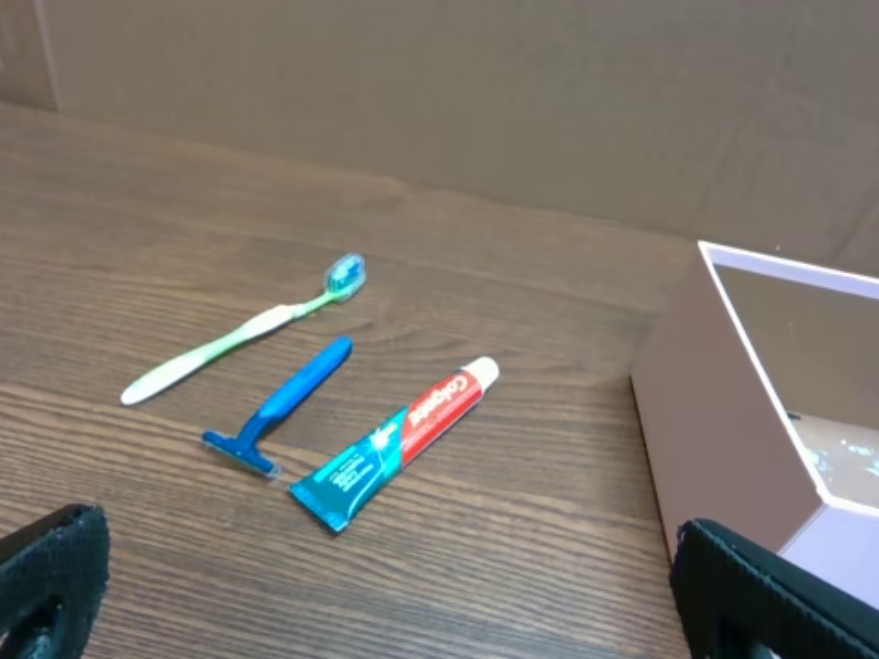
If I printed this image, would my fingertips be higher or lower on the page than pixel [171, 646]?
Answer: higher
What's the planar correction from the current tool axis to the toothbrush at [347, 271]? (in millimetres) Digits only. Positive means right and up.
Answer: [-29, -74]
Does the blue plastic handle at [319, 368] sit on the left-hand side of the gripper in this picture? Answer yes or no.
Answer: yes
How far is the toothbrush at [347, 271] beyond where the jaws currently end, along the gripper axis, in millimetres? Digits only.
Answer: 322
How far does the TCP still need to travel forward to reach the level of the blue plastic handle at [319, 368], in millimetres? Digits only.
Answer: 226
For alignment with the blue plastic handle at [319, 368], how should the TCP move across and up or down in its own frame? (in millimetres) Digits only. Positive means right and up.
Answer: [-39, -97]
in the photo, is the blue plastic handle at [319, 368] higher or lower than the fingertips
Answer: higher
